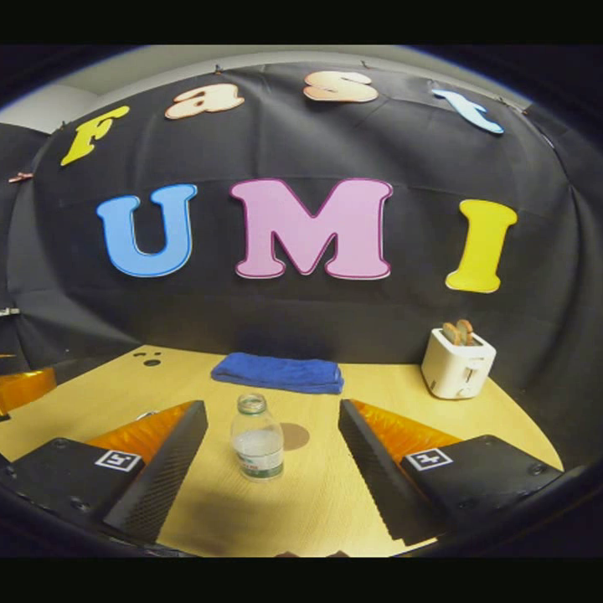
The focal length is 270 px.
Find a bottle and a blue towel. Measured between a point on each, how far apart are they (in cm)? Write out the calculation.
Bottle: pixel (255, 428), depth ≈ 26.5 cm
Blue towel: pixel (261, 371), depth ≈ 66.6 cm
Difference in the image plane ≈ 3.6 cm
Depth difference = 66.6 - 26.5 = 40.1 cm
Total distance = √(difference in the image plane² + depth difference²) = √(3.6² + 40.1²) = 40.3 cm
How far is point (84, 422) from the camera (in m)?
0.41
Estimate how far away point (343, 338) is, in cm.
68.9
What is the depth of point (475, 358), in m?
0.43
